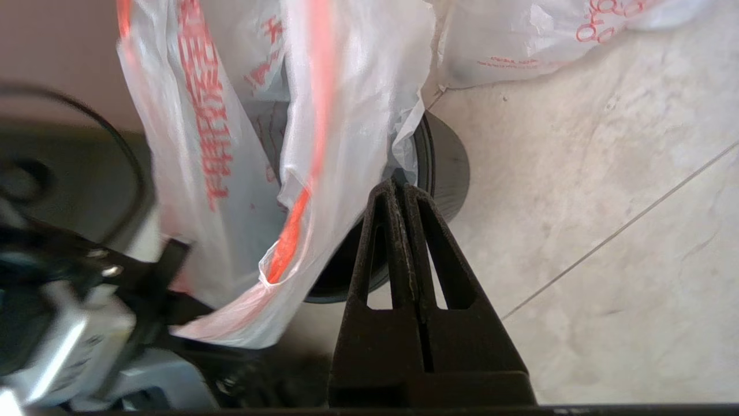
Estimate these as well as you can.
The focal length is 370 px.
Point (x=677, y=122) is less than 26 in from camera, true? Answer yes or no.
yes
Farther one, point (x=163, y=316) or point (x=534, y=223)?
point (x=534, y=223)
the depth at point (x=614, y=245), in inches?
18.9 in
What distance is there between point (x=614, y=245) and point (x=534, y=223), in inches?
3.9 in
